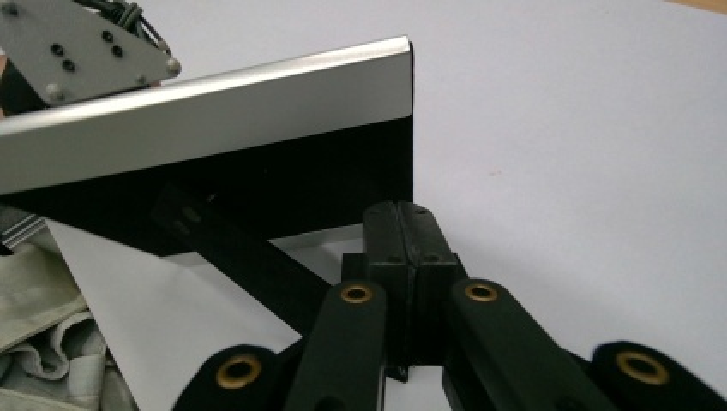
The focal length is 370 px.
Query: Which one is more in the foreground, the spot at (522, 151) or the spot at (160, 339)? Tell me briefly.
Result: The spot at (160, 339).
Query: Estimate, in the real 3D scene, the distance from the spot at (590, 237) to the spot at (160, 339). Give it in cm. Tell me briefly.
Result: My estimate is 27.0 cm.
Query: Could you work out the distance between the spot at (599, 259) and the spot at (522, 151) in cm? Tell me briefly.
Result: It comes to 8.9 cm.
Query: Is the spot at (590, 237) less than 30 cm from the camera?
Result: Yes.
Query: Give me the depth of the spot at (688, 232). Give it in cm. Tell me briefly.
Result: 21.6 cm, roughly.
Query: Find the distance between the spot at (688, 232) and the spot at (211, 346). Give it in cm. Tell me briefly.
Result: I'd say 28.8 cm.
